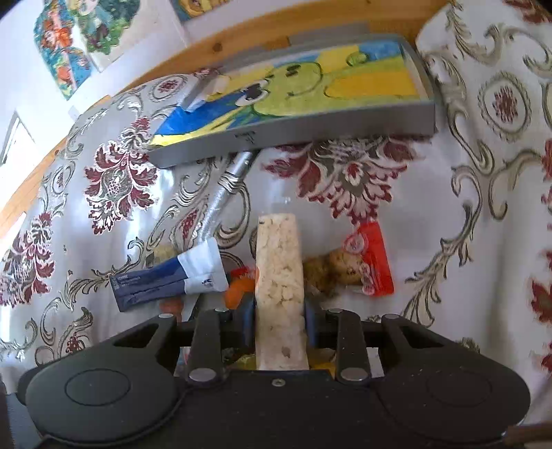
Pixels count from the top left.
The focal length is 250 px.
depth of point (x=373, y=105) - 18.0 cm.
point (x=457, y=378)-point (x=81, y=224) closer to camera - Point (x=457, y=378).
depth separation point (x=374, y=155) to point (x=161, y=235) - 9.9 cm.
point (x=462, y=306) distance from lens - 13.9 cm.
